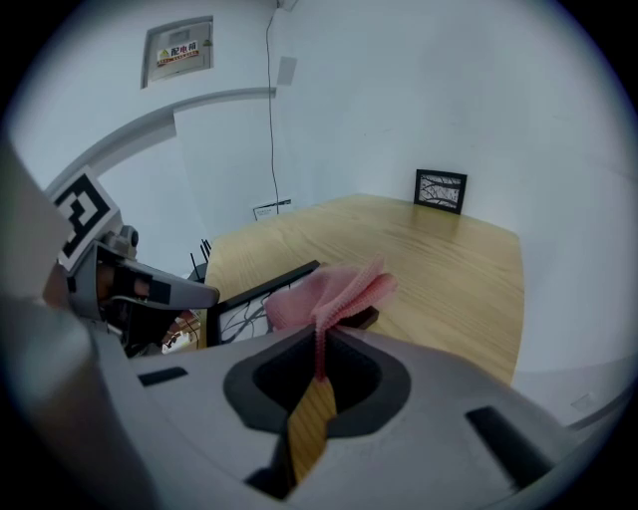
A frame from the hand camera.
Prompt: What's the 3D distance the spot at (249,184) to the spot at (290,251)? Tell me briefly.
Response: About 87.1 centimeters, straight-line.

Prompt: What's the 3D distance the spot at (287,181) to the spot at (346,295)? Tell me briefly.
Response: About 108.2 centimeters, straight-line.

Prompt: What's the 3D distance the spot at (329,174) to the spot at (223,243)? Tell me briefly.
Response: About 63.9 centimeters, straight-line.

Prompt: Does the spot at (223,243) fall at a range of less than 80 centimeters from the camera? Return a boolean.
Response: True

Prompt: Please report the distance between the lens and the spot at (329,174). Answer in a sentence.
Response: It's 75.4 centimeters away.

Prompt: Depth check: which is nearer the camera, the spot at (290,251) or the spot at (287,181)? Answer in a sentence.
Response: The spot at (290,251) is the nearer one.

